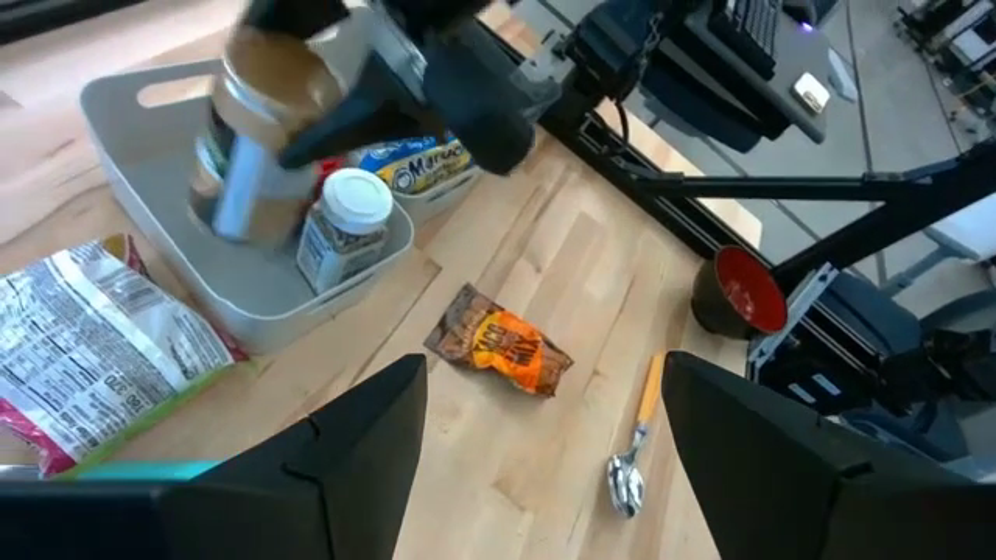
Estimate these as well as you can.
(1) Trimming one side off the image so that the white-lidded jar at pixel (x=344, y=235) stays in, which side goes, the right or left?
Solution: Right.
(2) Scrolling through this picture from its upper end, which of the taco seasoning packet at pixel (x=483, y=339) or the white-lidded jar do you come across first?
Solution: The white-lidded jar.
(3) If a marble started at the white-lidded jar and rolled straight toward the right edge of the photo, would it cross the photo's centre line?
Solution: Yes.
